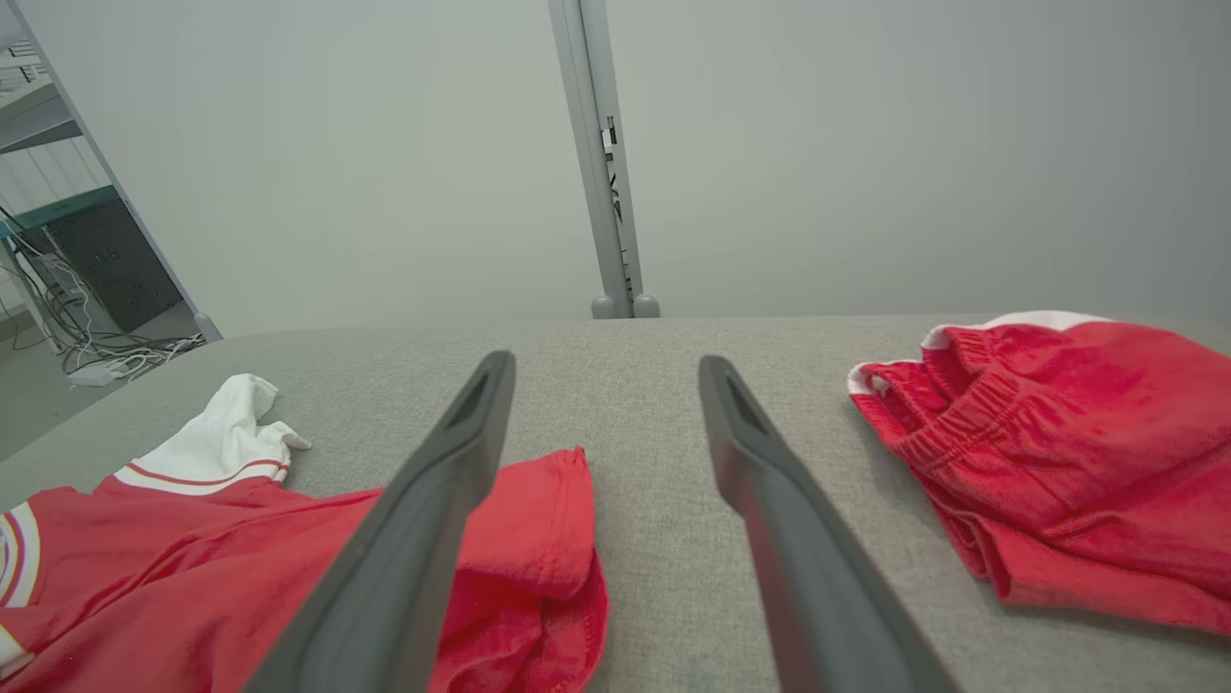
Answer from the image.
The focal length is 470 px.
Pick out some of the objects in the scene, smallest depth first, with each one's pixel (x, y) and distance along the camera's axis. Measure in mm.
red garment: [1067, 459], 159 mm
red garment: [145, 580], 203 mm
white power strip: [94, 374], 1519 mm

